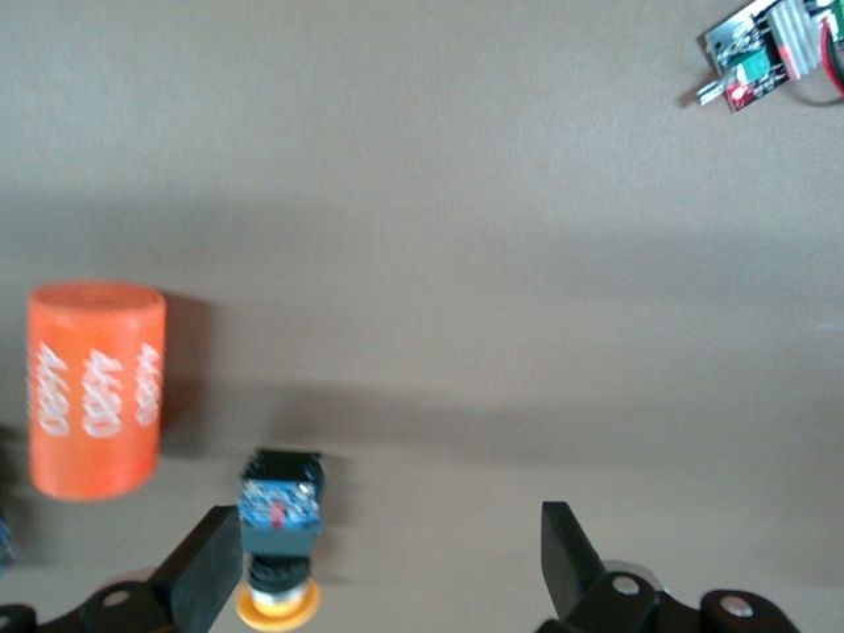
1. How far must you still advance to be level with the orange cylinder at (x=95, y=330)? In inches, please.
1.3in
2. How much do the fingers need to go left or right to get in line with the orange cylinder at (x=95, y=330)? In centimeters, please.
left 11.5cm
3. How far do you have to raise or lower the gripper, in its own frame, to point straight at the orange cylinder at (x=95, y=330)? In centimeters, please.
up 5.7cm
